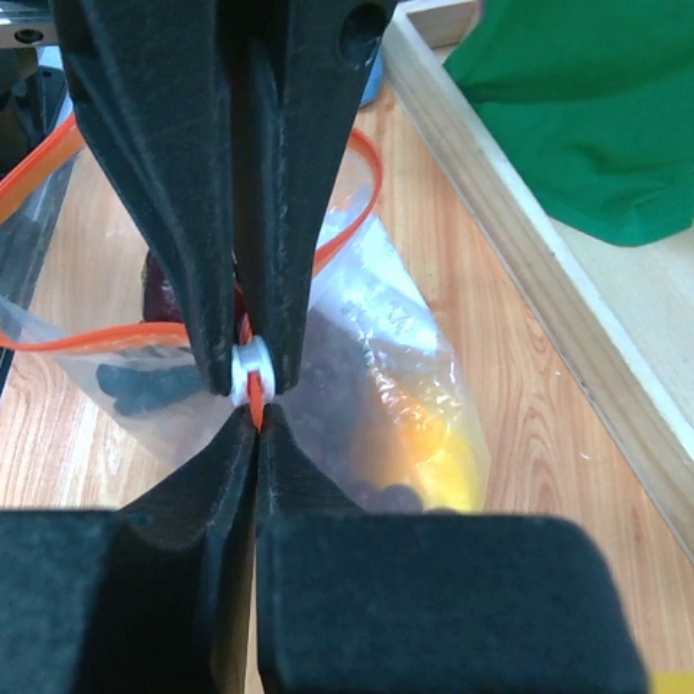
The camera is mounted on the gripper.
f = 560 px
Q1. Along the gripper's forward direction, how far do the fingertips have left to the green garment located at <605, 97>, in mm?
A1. Roughly 351 mm.

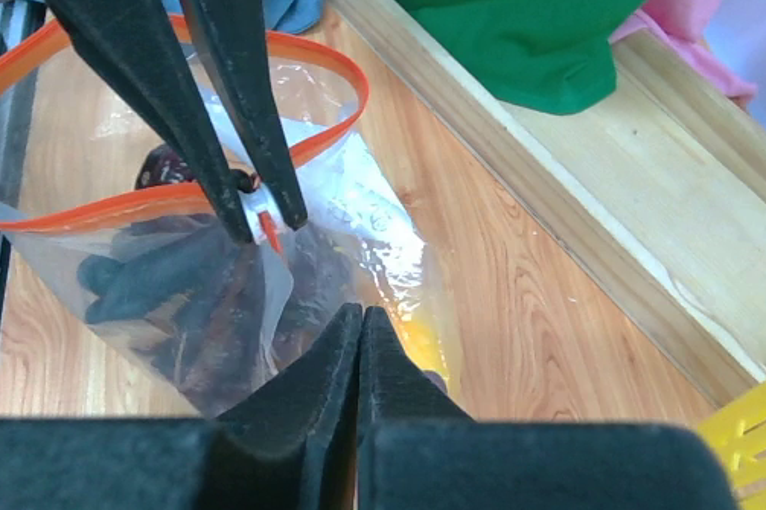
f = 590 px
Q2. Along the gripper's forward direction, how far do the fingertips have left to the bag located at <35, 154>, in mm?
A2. Roughly 256 mm.

